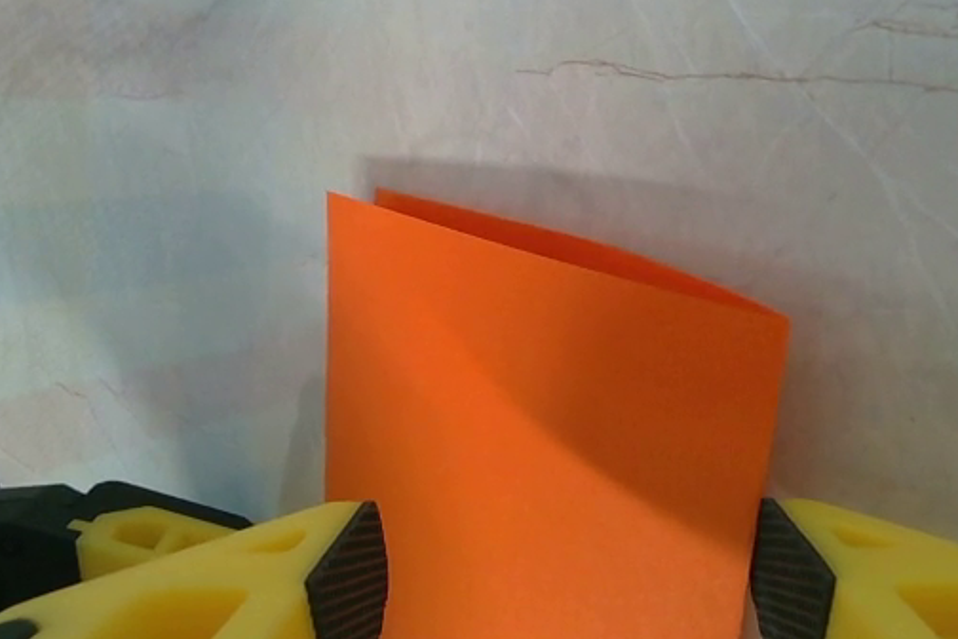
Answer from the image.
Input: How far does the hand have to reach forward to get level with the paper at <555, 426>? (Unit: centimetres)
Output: 2.4 cm
